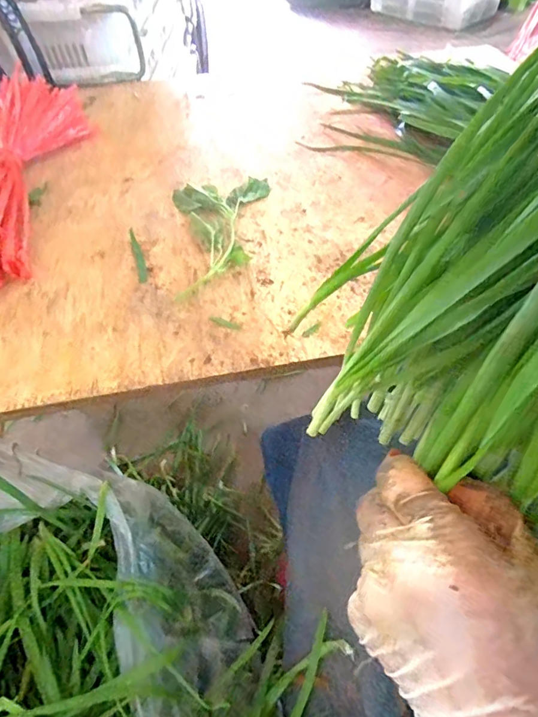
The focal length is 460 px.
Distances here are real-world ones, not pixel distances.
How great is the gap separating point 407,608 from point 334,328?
0.802 ft

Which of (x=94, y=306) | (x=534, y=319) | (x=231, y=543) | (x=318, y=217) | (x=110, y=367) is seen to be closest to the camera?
(x=534, y=319)

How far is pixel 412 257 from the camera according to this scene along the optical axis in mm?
230

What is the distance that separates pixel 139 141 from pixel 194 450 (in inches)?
20.82

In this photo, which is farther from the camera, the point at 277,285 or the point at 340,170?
the point at 340,170

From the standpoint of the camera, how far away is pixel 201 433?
0.878 m

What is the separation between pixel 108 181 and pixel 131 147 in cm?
8.0

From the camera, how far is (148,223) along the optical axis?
1.544 ft

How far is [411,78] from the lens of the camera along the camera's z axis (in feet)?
2.037

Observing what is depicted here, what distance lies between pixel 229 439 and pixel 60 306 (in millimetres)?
531

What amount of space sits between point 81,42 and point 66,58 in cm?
3.7

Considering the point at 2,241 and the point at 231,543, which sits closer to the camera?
the point at 2,241

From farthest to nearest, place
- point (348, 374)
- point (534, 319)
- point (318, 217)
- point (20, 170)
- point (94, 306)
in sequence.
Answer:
point (20, 170), point (318, 217), point (94, 306), point (348, 374), point (534, 319)

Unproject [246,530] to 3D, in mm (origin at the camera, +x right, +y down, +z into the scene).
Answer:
(-37, 284, 756)

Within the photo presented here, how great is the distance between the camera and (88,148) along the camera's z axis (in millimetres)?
583

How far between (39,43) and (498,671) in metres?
0.908

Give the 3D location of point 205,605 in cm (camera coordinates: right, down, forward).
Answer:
(-5.6, 21.7, 40.3)

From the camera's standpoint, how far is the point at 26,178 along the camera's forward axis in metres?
0.527

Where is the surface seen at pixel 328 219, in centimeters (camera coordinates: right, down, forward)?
(6.2, -14.4, 47.3)

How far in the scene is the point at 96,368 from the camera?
354mm

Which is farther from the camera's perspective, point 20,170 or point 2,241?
point 20,170

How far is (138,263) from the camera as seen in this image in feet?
1.421

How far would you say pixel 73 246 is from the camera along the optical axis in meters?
0.448
